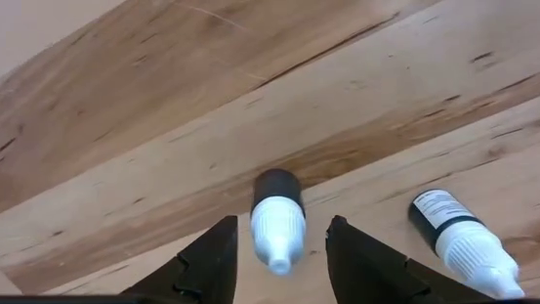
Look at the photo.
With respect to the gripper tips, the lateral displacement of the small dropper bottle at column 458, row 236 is 5.5 cm right.
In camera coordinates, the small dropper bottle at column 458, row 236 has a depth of 10.2 cm.
